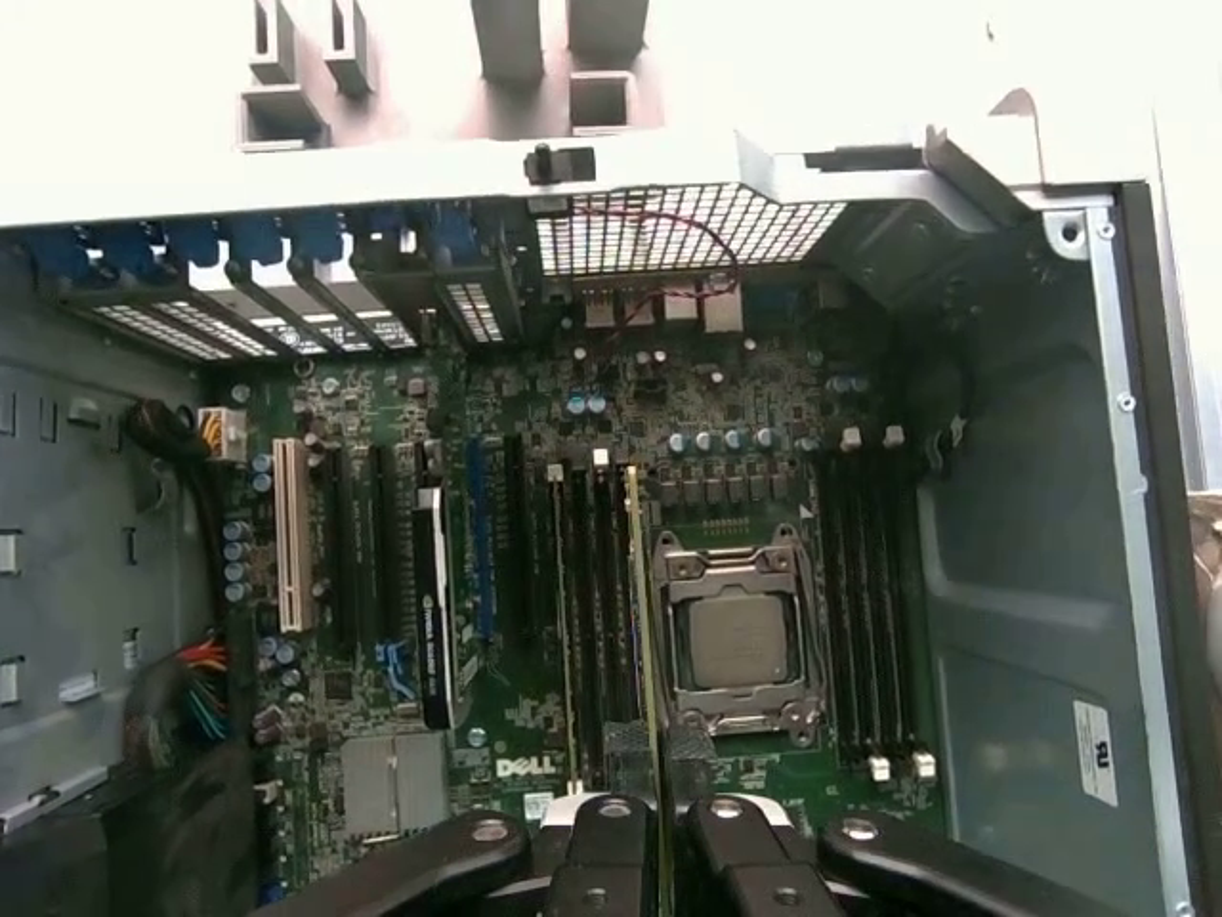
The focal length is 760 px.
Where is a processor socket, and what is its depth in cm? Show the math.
Pixel: (736, 606)
Edge pixels: (734, 549), (743, 732)
Span in pixels = √((743 − 734)² + (732 − 549)²) = 183 px
Actual span ≈ 8.3 cm
Depth = focal length × actual span / span in pixels = 760 × 8.3 / 183 = 34.5 cm
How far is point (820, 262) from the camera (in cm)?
32.9
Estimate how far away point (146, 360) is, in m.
0.305
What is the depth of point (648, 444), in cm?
35.6
